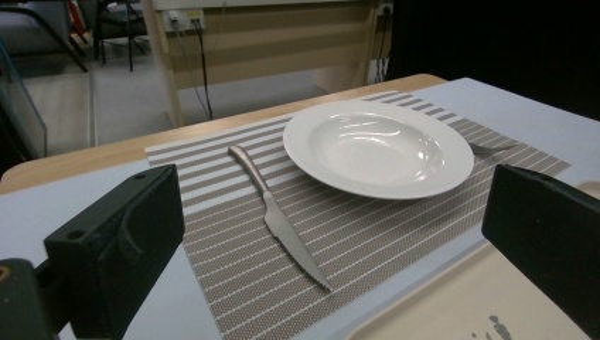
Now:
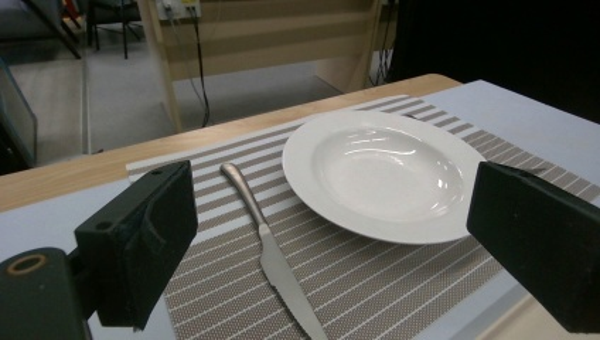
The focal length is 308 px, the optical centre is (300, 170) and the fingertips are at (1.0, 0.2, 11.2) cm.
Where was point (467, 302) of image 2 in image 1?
[444, 248]
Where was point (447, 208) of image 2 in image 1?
[427, 174]
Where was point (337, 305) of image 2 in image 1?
[332, 250]
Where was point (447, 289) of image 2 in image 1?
[428, 239]
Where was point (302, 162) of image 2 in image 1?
[301, 142]
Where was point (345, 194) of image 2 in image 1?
[340, 168]
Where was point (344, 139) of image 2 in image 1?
[338, 124]
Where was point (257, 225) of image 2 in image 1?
[261, 192]
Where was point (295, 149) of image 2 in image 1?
[294, 132]
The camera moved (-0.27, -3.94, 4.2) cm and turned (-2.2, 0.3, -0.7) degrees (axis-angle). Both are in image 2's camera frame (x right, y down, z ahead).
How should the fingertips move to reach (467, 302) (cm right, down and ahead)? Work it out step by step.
Same point in image 1: (444, 248)
Lens distortion: small
With the camera's turn undone = (444, 248) rotated by (2.2, -0.3, 0.7) degrees = (440, 237)
Shift in y = 237 - 302 = -65 px
Pixels from centre = 237 - 170 = 67 px
Depth = (focal length * move down - pixels from centre * move ahead) / shift = (308 * (-3.94) - 67 * 4.2) / (-65) = (-1213.52 - 281.4) / (-65) = -1494.92 / (-65) = 23.0 cm
Right of the camera ~ 12.7 cm
Down from the camera ~ 9.9 cm
Offset = (right, down, depth) - fingertips = (12.7, 9.9, 23.0) - (1.0, 0.2, 11.2) = (11.7, 9.7, 11.8) cm
Is that point where the fingertips would close? no
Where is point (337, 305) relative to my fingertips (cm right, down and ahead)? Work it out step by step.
Same point in image 1: (332, 250)
Lens distortion: small
With the camera's turn undone = (332, 250) rotated by (2.2, -0.3, 0.7) degrees = (329, 238)
Shift in y = 238 - 305 = -67 px
Pixels from centre = 238 - 170 = 68 px
Depth = (focal length * move down - pixels from centre * move ahead) / shift = (308 * (-3.94) - 68 * 4.2) / (-67) = (-1213.52 - 285.6) / (-67) = -1499.12 / (-67) = 22.4 cm
Right of the camera = (x - centre x) * depth / focal length = (337 - 300) * 22.4 / 308 = 2.7 cm
Down from the camera = (y - centre y) * depth / focal length = (305 - 170) * 22.4 / 308 = 9.8 cm
Offset = (right, down, depth) - fingertips = (2.7, 9.8, 22.4) - (1.0, 0.2, 11.2) = (1.7, 9.6, 11.2) cm
Is that point where the fingertips would close? no
